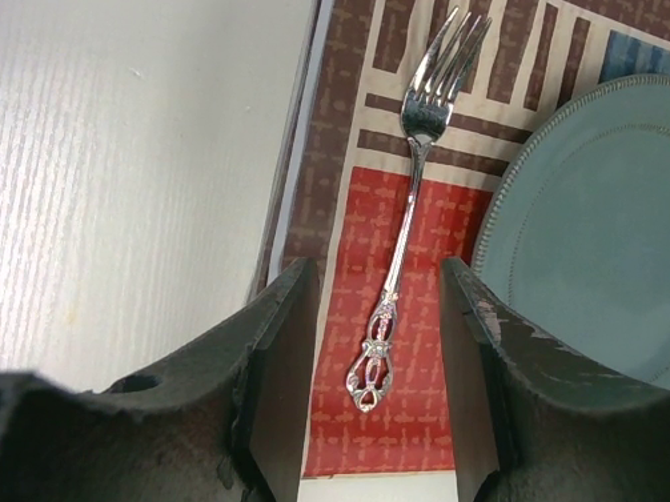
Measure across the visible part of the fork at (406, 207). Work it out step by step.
True size ≈ 19.0 cm
Opposite edges: (354, 401), (455, 28)
Apparent size = sqrt((455 - 354)^2 + (401 - 28)^2) = 386 px
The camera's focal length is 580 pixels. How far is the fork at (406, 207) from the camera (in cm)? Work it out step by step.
Distance from the camera = focal length * true size / apparent size = 580 * 19.0 / 386 = 28.5 cm
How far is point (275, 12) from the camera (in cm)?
25.0
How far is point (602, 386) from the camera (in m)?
0.070
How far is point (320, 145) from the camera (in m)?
0.267
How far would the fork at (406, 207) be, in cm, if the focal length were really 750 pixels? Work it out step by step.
Distance from the camera = focal length * true size / apparent size = 750 * 19.0 / 386 = 36.9 cm
